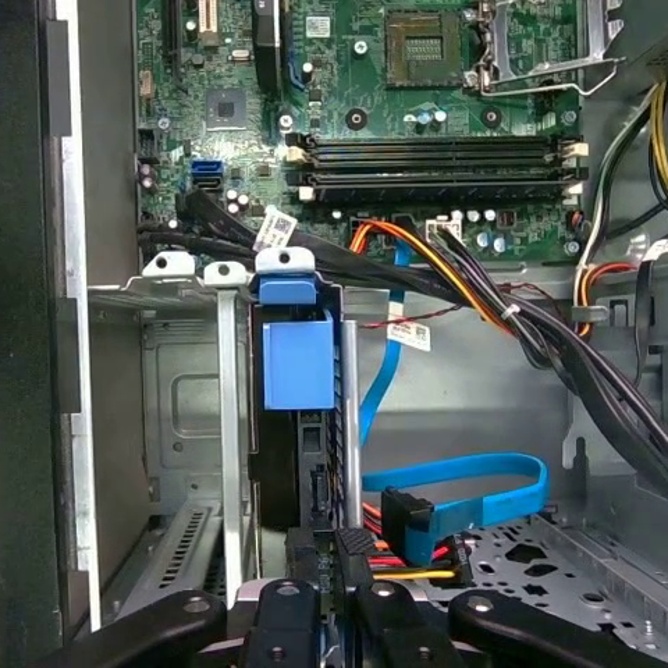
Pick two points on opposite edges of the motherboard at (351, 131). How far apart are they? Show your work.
Actual size ~ 24.7 cm
Opposite edges: (138, 131), (579, 131)
Size in pixels = 579 - 138 = 441 px
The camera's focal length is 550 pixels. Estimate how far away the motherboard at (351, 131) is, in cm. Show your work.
Depth = focal length * actual size / size in pixels = 550 * 24.7 / 441 = 30.8 cm
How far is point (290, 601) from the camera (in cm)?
10.4
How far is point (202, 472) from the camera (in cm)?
32.2
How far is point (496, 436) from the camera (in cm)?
33.3
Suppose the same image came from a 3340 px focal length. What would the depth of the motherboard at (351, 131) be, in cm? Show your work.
Depth = focal length * actual size / size in pixels = 3340 * 24.7 / 441 = 187.1 cm
